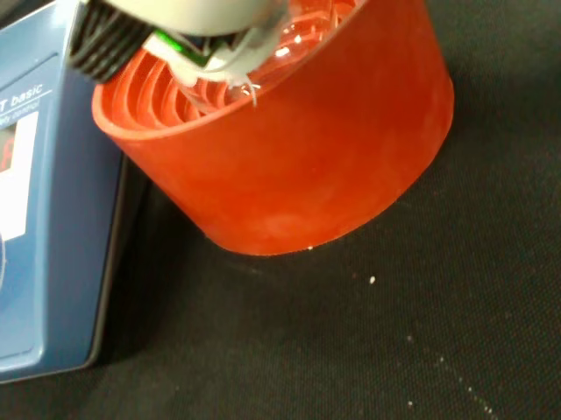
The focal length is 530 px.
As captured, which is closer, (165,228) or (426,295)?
(426,295)

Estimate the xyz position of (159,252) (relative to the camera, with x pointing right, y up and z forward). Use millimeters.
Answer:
(-40, -14, 174)

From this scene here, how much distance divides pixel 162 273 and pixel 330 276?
5.9 cm

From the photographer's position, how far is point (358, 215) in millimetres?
139

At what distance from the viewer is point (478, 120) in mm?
145

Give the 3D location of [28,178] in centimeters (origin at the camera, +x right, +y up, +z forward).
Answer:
(-7.1, 0.9, 15.0)

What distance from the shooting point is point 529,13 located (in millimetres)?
163

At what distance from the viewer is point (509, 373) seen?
0.101m

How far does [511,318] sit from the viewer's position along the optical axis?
0.107m

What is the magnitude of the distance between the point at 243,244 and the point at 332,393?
0.051 metres

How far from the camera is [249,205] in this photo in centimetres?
13.5

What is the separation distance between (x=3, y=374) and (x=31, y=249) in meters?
0.032

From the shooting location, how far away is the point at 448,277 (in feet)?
0.391

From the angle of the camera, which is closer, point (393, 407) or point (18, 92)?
point (393, 407)

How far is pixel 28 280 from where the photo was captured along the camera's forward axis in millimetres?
137

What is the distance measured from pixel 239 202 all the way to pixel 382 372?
5.3cm

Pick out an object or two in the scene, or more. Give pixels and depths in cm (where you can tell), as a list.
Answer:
- stand (289, 149): 12.2 cm
- glass (302, 36)

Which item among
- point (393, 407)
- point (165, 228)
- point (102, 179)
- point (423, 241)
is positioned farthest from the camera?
point (165, 228)
